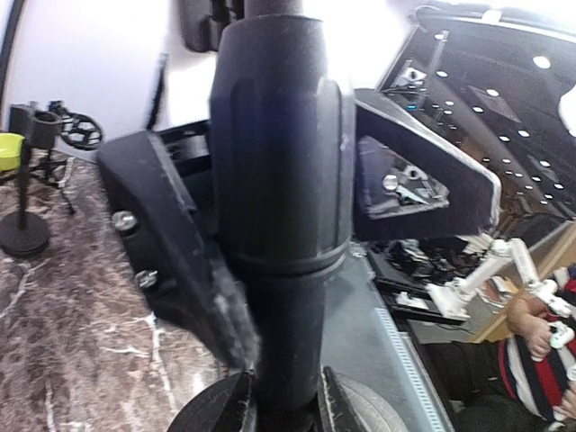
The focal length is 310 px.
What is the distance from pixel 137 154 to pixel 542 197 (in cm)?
459.8

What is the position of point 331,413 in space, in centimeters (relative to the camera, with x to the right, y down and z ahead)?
(1.2, 4.7, 6.4)

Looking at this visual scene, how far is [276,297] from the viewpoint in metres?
0.056

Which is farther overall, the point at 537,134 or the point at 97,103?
the point at 537,134

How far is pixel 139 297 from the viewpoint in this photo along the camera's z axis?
472 millimetres

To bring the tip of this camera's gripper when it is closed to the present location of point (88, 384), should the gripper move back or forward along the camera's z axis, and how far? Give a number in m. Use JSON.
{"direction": "forward", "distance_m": 0.215}

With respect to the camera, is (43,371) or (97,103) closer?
(43,371)

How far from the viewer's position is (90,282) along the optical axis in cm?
43.7

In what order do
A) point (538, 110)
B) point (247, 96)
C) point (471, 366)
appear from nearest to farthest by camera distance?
point (247, 96)
point (471, 366)
point (538, 110)

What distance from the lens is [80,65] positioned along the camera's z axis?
615mm

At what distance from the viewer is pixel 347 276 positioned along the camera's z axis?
0.861m

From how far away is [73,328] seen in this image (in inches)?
14.10

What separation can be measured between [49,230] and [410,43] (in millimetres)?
927

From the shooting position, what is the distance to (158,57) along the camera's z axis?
645 mm

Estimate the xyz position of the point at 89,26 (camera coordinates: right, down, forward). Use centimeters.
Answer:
(-47.7, -47.7, 56.7)

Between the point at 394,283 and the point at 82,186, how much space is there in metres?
0.931

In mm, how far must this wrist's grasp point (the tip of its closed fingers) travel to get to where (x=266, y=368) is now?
36

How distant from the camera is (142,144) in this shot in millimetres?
76

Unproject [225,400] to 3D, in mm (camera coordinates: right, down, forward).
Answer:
(-14, 46, 68)

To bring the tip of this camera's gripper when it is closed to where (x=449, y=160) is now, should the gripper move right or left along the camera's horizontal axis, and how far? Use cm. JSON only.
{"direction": "right", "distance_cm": 4.9}

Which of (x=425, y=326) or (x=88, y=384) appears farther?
(x=425, y=326)

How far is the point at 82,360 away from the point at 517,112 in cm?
414.2

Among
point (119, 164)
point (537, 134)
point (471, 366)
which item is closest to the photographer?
point (119, 164)

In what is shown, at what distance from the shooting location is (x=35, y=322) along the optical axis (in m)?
0.325

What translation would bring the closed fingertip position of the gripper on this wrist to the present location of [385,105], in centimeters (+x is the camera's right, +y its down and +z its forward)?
(3.6, -9.5, 1.3)

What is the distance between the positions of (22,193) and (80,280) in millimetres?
173

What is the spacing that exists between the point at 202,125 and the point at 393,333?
778 millimetres
